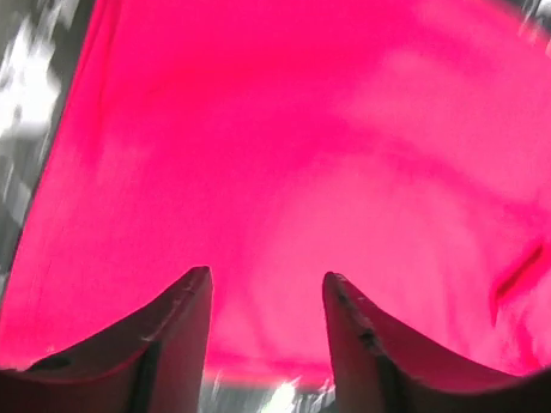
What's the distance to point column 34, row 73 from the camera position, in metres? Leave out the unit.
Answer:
0.209
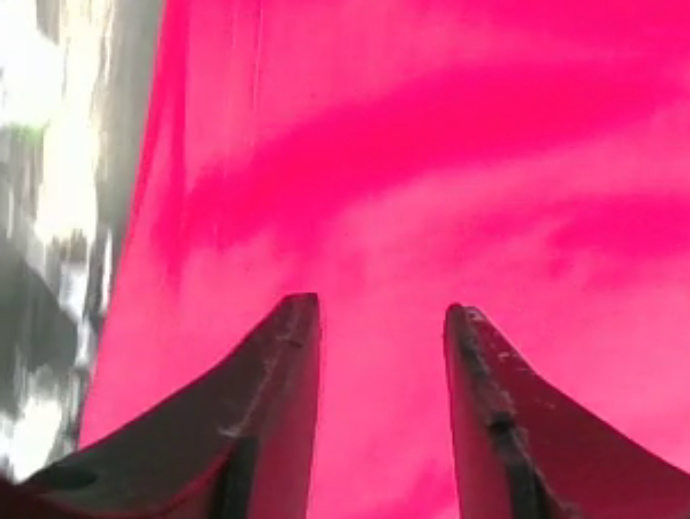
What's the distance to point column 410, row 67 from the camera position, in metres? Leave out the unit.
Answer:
0.237
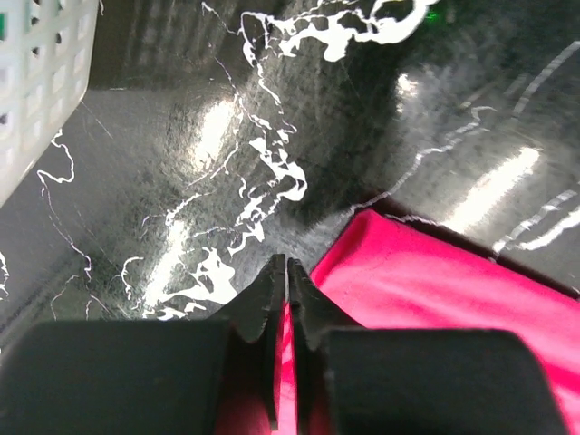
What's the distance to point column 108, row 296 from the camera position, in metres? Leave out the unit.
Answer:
0.212
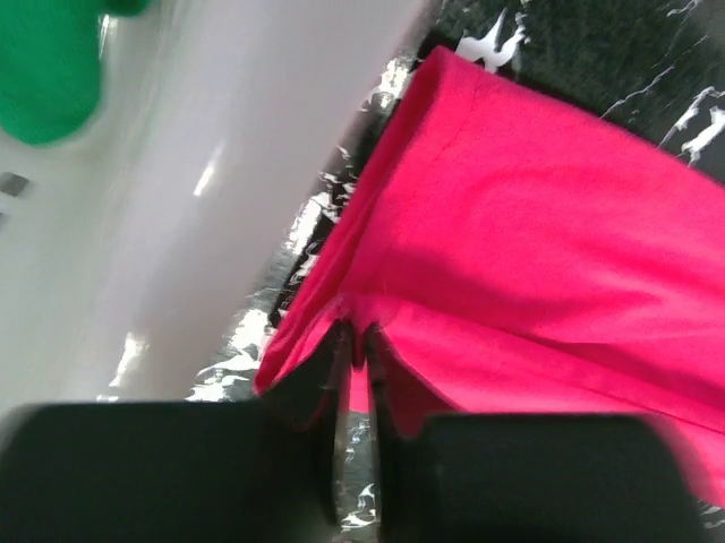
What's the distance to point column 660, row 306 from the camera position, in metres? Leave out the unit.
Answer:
0.195
